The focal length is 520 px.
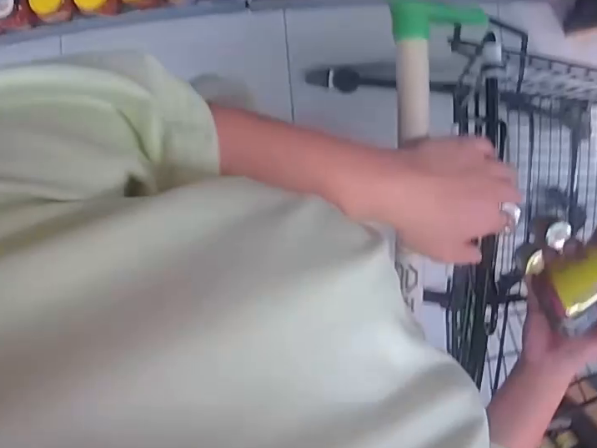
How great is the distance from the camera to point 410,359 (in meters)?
0.238

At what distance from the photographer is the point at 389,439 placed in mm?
195

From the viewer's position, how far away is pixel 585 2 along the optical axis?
3.851 ft

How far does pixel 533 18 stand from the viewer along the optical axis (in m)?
1.250

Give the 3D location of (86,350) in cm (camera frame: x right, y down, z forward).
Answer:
(-4.9, 3.1, 11.3)

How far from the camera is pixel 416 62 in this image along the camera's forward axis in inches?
15.14

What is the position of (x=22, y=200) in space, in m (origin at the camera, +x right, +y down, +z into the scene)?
(-0.078, -0.005, 0.131)

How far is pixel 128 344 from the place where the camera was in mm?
125

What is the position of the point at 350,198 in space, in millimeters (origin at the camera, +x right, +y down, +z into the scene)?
(35, -17, 347)

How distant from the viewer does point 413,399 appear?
22.4cm

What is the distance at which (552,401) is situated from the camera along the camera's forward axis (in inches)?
16.55

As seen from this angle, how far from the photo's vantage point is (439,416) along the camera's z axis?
0.231 meters
